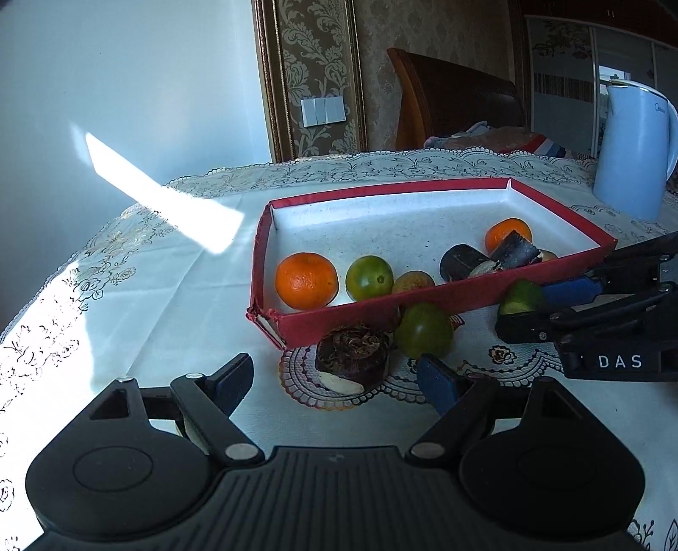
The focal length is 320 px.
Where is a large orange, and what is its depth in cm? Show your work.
Position in the image: (307, 282)
Edge pixels: (275, 281), (337, 281)
Span in pixels = 337 - 275 = 62 px
Actual span ≈ 4.2 cm
Depth = focal length × actual span / span in pixels = 320 × 4.2 / 62 = 21.7 cm
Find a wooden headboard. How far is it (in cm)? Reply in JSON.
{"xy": [445, 96], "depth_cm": 124.0}
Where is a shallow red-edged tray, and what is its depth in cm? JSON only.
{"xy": [408, 224], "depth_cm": 32.5}
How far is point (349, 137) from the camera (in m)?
1.02
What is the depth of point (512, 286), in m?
0.19
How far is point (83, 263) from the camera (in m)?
0.34
